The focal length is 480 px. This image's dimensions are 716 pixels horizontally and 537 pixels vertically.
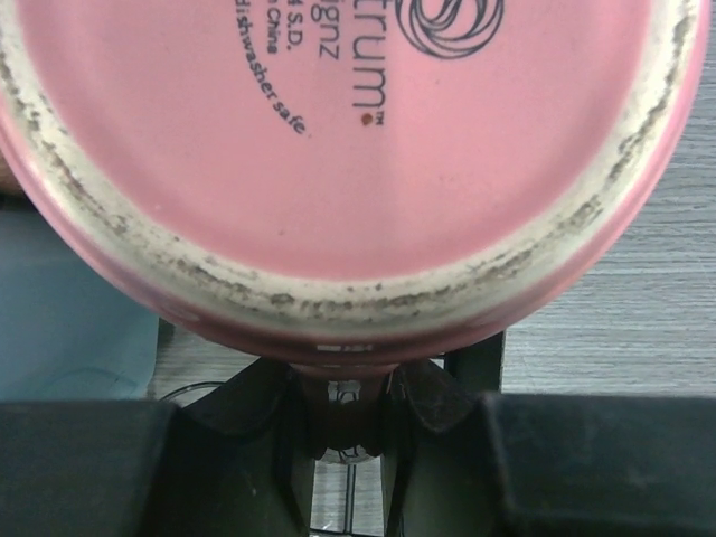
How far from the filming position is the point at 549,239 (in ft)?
0.216

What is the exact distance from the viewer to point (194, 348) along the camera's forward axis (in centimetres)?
18.2

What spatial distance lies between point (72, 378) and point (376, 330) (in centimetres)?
8.9

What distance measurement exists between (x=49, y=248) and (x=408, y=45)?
0.104 meters

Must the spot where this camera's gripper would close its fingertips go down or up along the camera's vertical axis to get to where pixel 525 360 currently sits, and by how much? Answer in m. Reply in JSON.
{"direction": "down", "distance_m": 0.020}

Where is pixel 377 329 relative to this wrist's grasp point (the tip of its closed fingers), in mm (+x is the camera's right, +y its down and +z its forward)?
(6, -11, -84)

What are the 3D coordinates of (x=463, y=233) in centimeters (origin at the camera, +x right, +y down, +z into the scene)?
(1.4, -0.5, 6.6)

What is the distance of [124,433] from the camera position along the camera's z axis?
0.113 ft

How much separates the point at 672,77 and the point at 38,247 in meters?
0.135

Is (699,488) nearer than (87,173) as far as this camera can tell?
Yes

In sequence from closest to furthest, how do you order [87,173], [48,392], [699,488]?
[699,488]
[87,173]
[48,392]

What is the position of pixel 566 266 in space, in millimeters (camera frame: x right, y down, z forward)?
(29, 0, 67)

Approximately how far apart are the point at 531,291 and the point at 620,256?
15.8 cm

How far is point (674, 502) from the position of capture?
30 millimetres

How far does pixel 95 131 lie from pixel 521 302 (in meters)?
0.063

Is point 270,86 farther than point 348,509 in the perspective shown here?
No

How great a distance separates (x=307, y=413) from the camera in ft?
0.346

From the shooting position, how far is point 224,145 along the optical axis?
0.067 metres

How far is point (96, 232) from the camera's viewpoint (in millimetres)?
64

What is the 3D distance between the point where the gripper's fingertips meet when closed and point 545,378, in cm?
10.1

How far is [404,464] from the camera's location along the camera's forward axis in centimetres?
8.1

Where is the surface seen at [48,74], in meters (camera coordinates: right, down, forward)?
(-0.042, -0.026, 0.064)

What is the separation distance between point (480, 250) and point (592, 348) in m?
0.163

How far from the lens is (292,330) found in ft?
0.212

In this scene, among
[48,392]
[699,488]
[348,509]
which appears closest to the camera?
[699,488]

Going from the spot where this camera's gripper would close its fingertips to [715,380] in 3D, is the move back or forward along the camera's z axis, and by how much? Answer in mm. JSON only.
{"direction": "forward", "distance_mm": 56}
